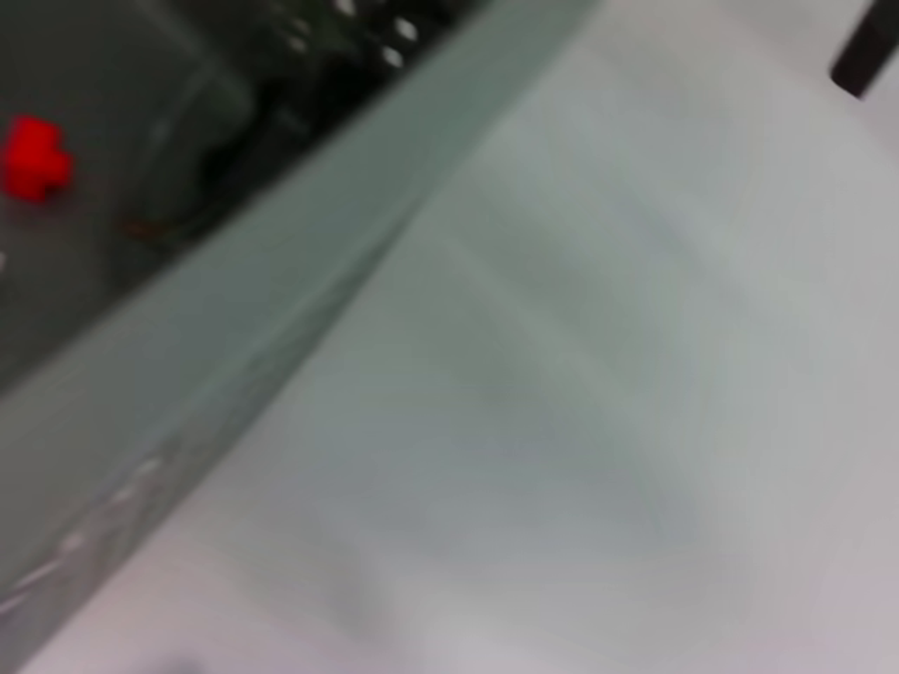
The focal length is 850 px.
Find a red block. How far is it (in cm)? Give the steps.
Pixel: (35, 164)
Endpoints: (26, 198), (51, 124)
Size in the image = √((51 − 26)² + (198 − 124)²) = 78 px
Physical size ≈ 2.2 cm
Distance = focal length × physical size / size in the image = 850 × 2.2 / 78 = 24.0 cm
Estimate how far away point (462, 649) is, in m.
0.232
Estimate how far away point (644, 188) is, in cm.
35.1
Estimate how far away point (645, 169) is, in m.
0.357
